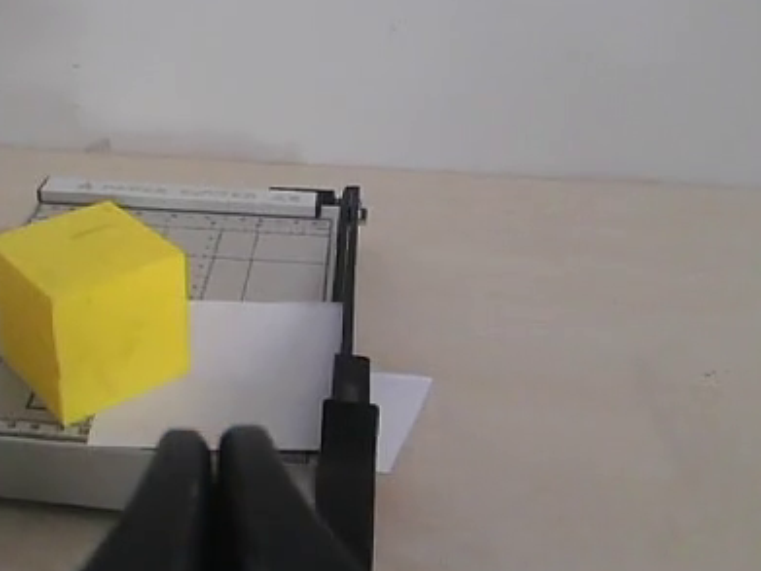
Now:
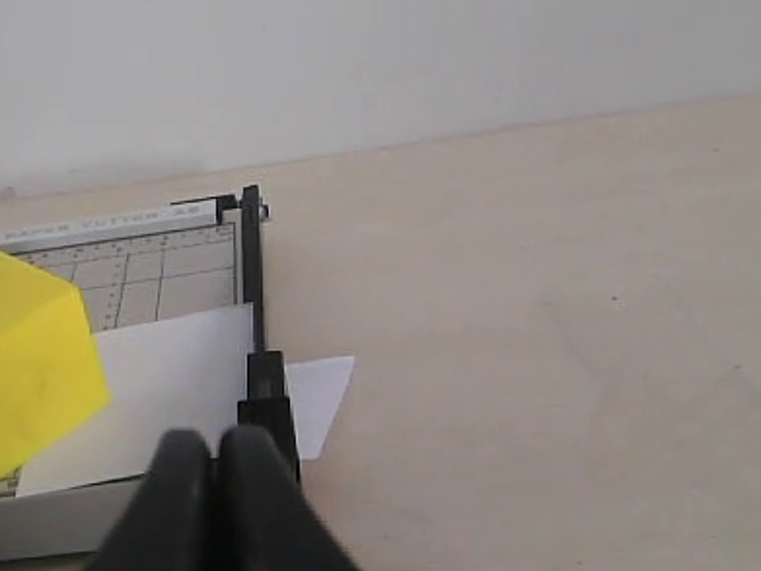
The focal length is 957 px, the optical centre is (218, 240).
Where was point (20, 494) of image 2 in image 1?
[91, 442]
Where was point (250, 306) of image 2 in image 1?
[339, 307]
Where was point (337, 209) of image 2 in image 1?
[432, 227]
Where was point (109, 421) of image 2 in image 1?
[186, 391]
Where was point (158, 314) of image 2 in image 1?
[245, 295]
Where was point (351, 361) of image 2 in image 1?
[427, 383]
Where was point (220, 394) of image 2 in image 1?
[301, 388]
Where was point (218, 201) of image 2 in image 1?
[319, 195]
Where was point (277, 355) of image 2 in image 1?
[364, 361]
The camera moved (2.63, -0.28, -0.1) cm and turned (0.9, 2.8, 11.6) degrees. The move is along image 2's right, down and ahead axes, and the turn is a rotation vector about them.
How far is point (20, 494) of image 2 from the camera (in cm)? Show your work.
Same point in image 1: (91, 442)
Lens distortion: small
Without the rotation = (91, 442) rotated by (-0.9, -2.8, -11.6) degrees = (88, 485)
Shift in x = 88 − 20 = 68 px
Pixels from centre = 88 − 218 = -130 px
Depth = (focal length × move right − pixels from centre × move ahead) / shift = (957 × 2.63 − (-130) × (-0.1)) / 68 = (2516.91 − 13) / 68 = 2503.91 / 68 = 36.8 cm
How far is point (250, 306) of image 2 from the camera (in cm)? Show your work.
Same point in image 1: (339, 307)
Lens distortion: small
Without the rotation = (339, 307) rotated by (-0.9, -2.8, -11.6) degrees = (305, 301)
Shift in x = 305 − 250 = 55 px
Pixels from centre = 305 − 218 = 87 px
Depth = (focal length × move right − pixels from centre × move ahead) / shift = (957 × 2.63 − 87 × (-0.1)) / 55 = (2516.91 − (-8.7)) / 55 = 2525.61 / 55 = 45.9 cm
